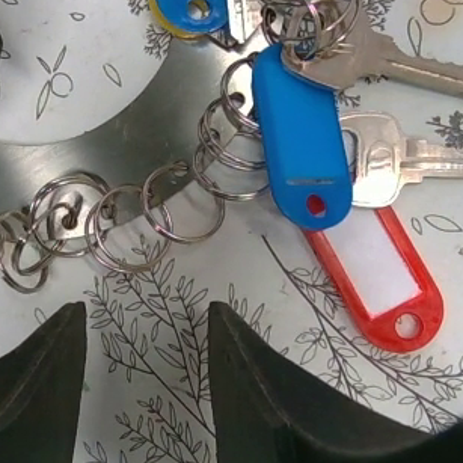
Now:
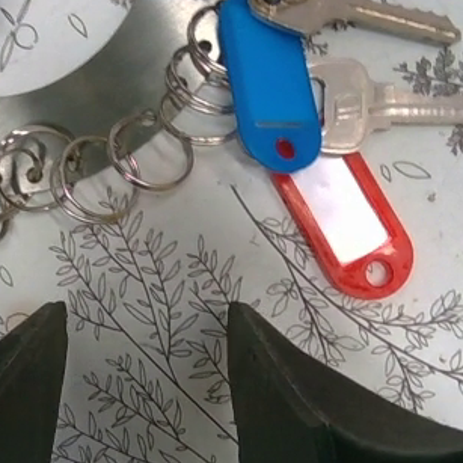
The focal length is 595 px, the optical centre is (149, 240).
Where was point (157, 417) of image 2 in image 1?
[186, 457]
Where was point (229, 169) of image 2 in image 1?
[261, 220]
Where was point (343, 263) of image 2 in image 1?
[372, 314]
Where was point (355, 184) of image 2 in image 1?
[386, 237]
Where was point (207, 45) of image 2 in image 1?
[240, 98]
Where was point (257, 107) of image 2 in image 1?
[288, 163]
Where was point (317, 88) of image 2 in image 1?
[349, 140]
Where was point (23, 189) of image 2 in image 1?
[58, 235]
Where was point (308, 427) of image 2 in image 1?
on the gripper
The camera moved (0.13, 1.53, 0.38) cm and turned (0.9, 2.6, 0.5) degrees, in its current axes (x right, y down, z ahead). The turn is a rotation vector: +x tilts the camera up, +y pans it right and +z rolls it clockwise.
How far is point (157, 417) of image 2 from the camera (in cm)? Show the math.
In image 1: (186, 457)
Lens distortion: small
Without the rotation = (186, 457) rotated by (-0.9, -2.6, -0.5) degrees = (161, 467)
Parallax in y = 467 - 417 = 50 px
Pixels from centre = 467 - 240 = 227 px
Depth = (focal length × move down - pixels from centre × move ahead) / parallax = (595 × 1.53 - 227 × 0.38) / 50 = (910.35 - 86.26) / 50 = 824.09 / 50 = 16.5 cm
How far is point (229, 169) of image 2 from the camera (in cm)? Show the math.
In image 1: (261, 220)
Lens distortion: small
Without the rotation = (261, 220) rotated by (-0.9, -2.6, -0.5) degrees = (233, 229)
Parallax in y = 229 - 169 = 60 px
Pixels from centre = 229 - 240 = -11 px
Depth = (focal length × move down - pixels from centre × move ahead) / parallax = (595 × 1.53 - (-11) × 0.38) / 60 = (910.35 - (-4.18)) / 60 = 914.53 / 60 = 15.2 cm
